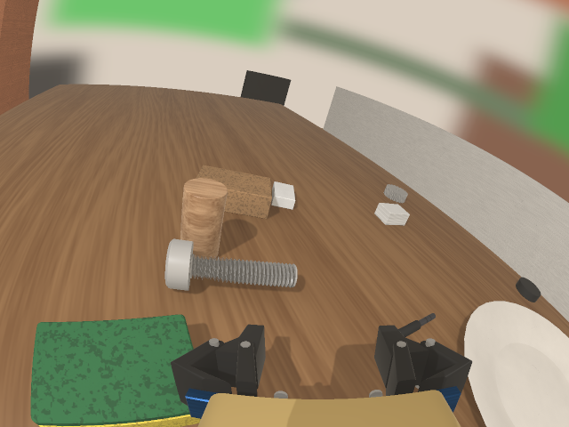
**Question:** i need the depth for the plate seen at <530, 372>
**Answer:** around 18.0 cm

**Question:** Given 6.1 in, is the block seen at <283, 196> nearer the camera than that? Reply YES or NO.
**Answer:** NO

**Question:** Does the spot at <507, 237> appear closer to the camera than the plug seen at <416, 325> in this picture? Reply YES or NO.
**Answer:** NO

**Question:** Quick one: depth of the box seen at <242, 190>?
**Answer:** around 31.5 cm

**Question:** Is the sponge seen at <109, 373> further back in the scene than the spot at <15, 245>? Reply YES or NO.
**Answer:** NO

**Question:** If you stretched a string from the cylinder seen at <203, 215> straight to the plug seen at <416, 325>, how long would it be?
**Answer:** around 20.4 cm

